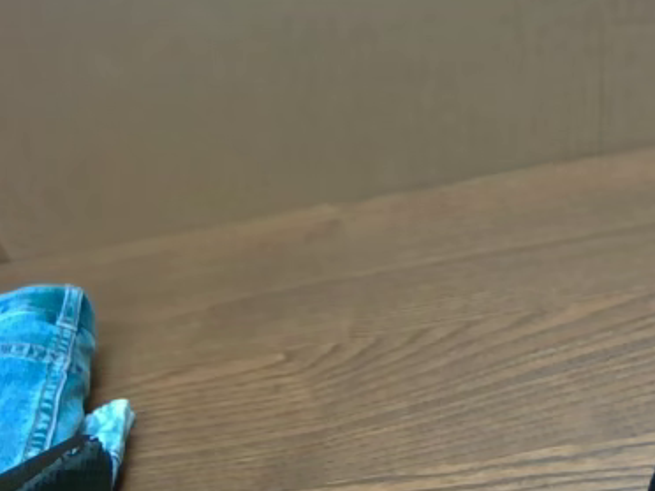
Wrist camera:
Operator: Estimate how far from the lens the surface at <483, 152> is. Report lengths in centimetres.
Robot: 59.3 cm.
Operator: How far into the scene is the surface at <560, 97>, counting from the camera? Report lengths in centimetres.
Robot: 56.3 cm.
Operator: What is the distance between the camera and the surface at <650, 363>? Report lengths in centimetres.
Robot: 31.3 cm.
Operator: Depth of the surface at <340, 81> from the viewer? Report lengths in centimetres.
Robot: 57.0 cm.
Operator: Estimate how far from the lens the surface at <136, 44> is. Report lengths in centimetres.
Robot: 56.5 cm.
Operator: In this photo, does the surface at <456, 171> lie less than 41 cm from the point the shot was taken from? True or false?
Robot: False.
